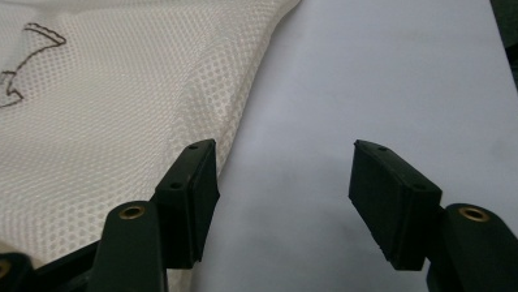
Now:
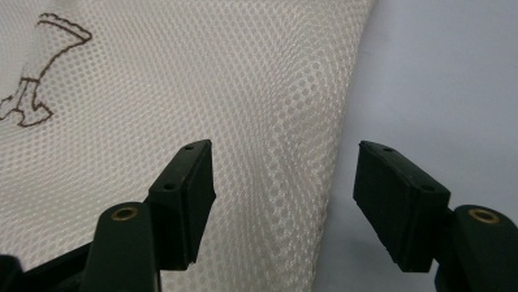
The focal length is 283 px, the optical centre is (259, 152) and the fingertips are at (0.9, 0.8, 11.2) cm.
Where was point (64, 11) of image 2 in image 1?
[45, 21]
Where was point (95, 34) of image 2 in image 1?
[69, 39]
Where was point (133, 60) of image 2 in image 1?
[97, 57]
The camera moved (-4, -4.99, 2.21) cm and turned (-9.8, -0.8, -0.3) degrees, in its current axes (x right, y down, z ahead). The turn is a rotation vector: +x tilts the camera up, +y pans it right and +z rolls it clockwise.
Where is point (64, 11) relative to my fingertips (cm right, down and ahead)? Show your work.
Match in image 1: (45, 21)
Lens distortion: small
With the camera's turn undone = (45, 21) rotated by (9.8, 0.8, 0.3) degrees = (31, -43)
Parallax in y = -43 - 11 = -54 px
Pixels from centre = -43 - 152 = -195 px
Depth = (focal length × move down - pixels from centre × move ahead) / parallax = (283 × (-4.99) - (-195) × 2.21) / (-54) = (-1412.17 - (-430.95)) / (-54) = -981.22 / (-54) = 18.2 cm
Right of the camera ≈ -12.7 cm
Down from the camera ≈ -9.2 cm
From the fingertips = (right, down, depth) - fingertips = (-12.7, -9.2, 18.2) - (0.9, 0.8, 11.2) = (-13.6, -10.0, 7.0) cm
Between the fingers? no
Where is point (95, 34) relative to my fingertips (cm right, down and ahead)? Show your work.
Match in image 1: (69, 39)
Lens distortion: small
With the camera's turn undone = (69, 39) rotated by (9.8, 0.8, 0.3) degrees = (59, -21)
Parallax in y = -21 - 34 = -55 px
Pixels from centre = -21 - 152 = -173 px
Depth = (focal length × move down - pixels from centre × move ahead) / parallax = (283 × (-4.99) - (-173) × 2.21) / (-55) = (-1412.17 - (-382.33)) / (-55) = -1029.84 / (-55) = 18.7 cm
Right of the camera = (x - centre x) × depth / focal length = (95 - 259) × 18.7 / 283 = -10.8 cm
Down from the camera = (y - centre y) × depth / focal length = (34 - 152) × 18.7 / 283 = -7.8 cm
From the fingertips = (right, down, depth) - fingertips = (-10.8, -7.8, 18.7) - (0.9, 0.8, 11.2) = (-11.7, -8.6, 7.5) cm
Between the fingers? no
